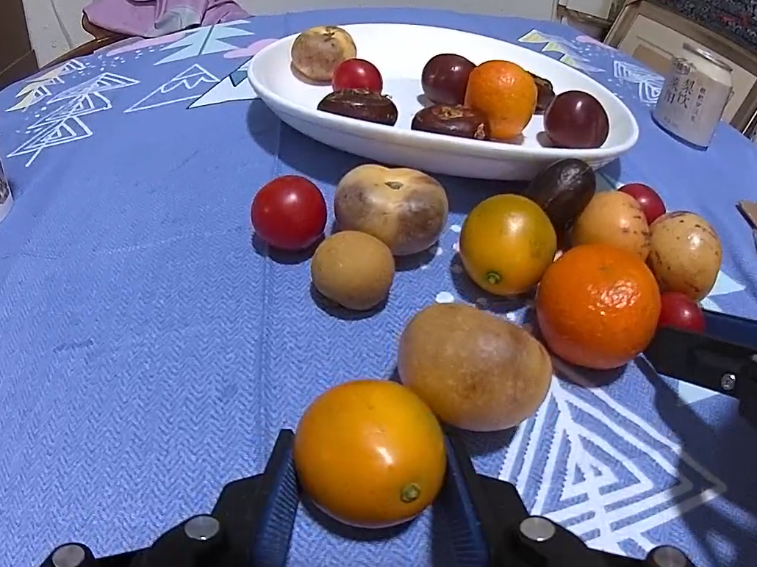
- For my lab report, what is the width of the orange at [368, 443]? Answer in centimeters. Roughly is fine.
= 4
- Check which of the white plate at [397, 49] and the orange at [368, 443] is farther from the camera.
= white plate
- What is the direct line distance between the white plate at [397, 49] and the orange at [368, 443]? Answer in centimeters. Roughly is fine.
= 35
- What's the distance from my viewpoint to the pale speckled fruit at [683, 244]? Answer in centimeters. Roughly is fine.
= 15
